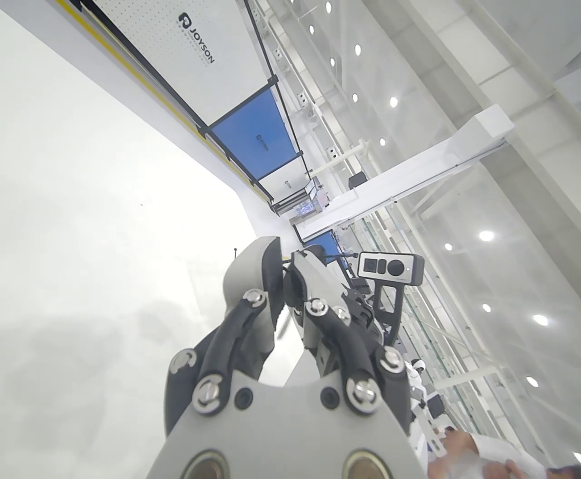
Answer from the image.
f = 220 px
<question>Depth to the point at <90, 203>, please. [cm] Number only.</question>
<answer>23</answer>
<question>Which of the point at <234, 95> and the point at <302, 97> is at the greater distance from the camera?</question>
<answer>point at <302, 97></answer>
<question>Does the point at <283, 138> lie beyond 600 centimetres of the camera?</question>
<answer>no</answer>
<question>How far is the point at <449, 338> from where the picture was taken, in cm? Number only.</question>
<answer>439</answer>
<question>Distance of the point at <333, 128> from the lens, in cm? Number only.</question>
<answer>477</answer>
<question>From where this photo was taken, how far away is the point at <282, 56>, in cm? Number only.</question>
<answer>429</answer>
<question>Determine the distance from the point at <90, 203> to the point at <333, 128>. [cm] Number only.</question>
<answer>551</answer>
